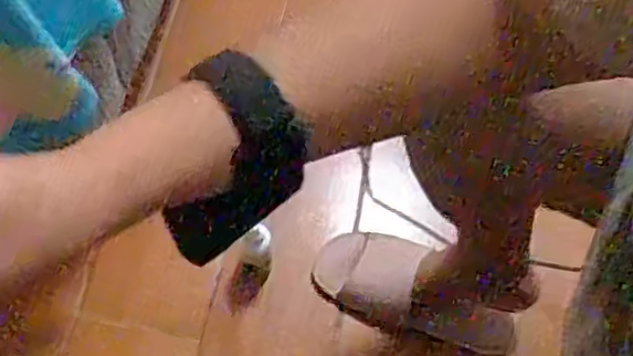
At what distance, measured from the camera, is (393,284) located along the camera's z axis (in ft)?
2.929

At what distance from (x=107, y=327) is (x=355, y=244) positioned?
0.313m

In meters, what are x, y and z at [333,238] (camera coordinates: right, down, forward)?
(0.020, 0.075, 0.927)

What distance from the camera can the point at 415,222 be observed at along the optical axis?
2.939ft

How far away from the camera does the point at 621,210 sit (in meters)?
0.445

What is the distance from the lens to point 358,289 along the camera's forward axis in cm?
89.7

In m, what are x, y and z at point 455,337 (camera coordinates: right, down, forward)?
(0.162, 0.186, 0.878)

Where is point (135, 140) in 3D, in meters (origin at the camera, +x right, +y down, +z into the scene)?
(-0.076, -0.016, 0.306)

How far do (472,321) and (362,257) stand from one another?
147 millimetres

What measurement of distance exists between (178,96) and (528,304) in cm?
65.7

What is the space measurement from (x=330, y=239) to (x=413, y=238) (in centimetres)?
10.2

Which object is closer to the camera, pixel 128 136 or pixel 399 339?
pixel 128 136

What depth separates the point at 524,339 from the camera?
85.8cm

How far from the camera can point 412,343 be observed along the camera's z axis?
0.885m

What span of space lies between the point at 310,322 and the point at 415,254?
0.493 ft

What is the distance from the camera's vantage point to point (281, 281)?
35.42 inches

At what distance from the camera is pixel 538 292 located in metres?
0.862

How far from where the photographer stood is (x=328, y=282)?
0.900 metres

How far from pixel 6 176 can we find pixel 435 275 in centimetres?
68.4
